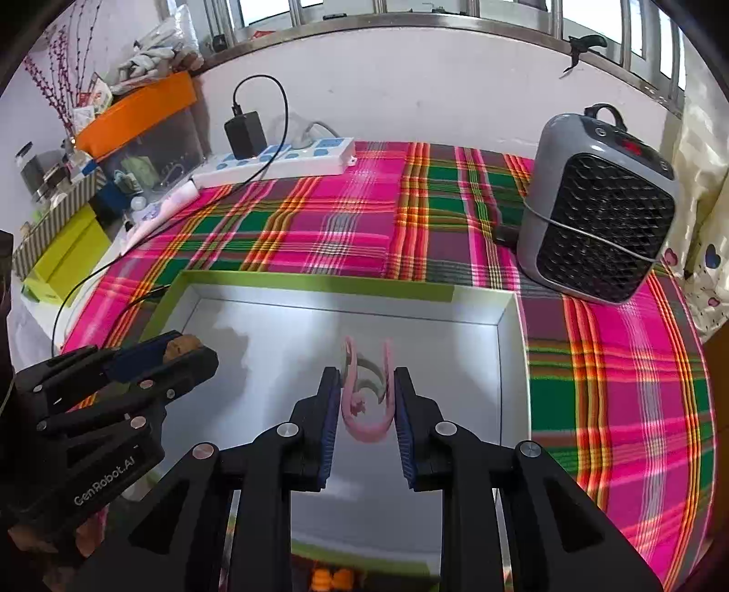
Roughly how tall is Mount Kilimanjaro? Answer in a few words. About 5,895 metres
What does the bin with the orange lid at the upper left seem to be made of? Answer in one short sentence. It seems to be made of clear plastic.
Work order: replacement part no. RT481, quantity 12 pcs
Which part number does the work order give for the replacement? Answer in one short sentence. The replacement part number is RT481.
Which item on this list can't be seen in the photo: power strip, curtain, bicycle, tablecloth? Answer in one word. Bicycle
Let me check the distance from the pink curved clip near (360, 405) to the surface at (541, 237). 15.3 cm
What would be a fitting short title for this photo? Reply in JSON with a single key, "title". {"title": "Robot Gripper Holding a Pink Loop Over a White Tray"}
